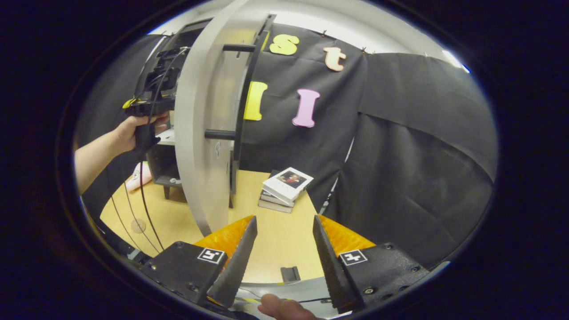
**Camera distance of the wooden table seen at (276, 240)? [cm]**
It's roughly 45.9 centimetres from the lens.

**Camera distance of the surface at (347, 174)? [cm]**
It's roughly 111.8 centimetres from the lens.

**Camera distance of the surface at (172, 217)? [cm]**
It's roughly 39.8 centimetres from the lens.

